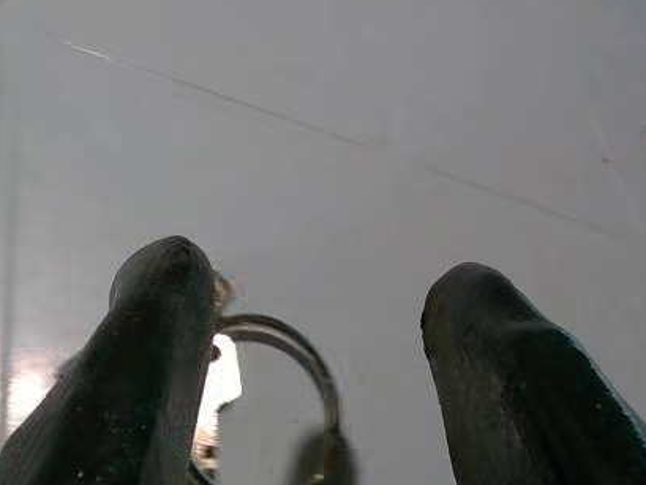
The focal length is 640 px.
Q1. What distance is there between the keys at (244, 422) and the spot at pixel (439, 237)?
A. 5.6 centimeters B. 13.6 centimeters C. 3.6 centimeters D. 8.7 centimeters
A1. D

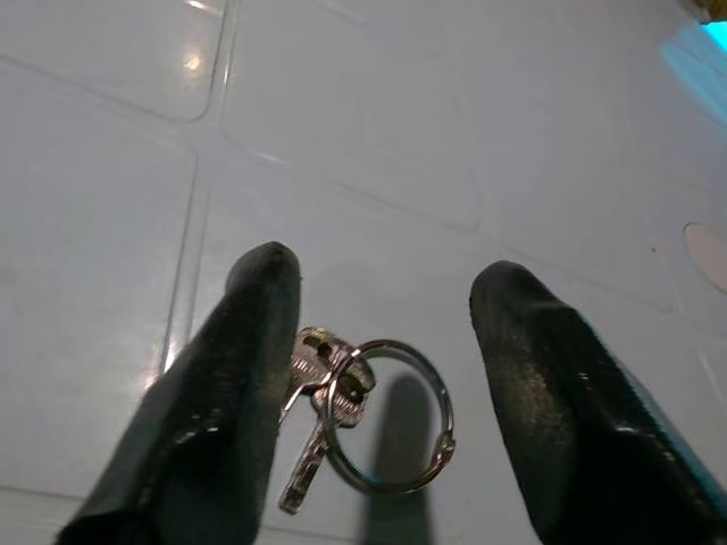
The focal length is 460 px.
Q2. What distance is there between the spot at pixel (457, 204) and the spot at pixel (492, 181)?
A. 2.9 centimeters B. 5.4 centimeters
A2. A

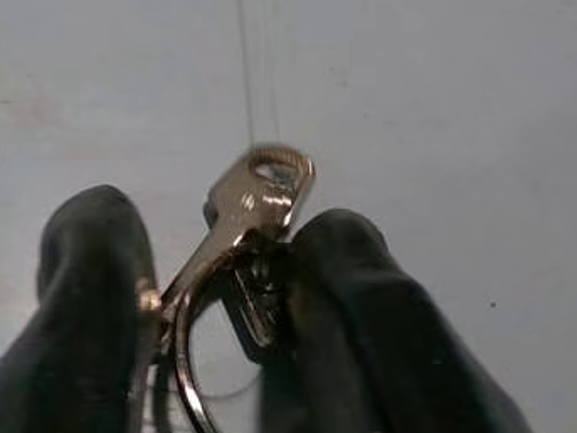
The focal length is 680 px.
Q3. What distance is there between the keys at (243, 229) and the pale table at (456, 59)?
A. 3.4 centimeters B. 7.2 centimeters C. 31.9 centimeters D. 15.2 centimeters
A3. B

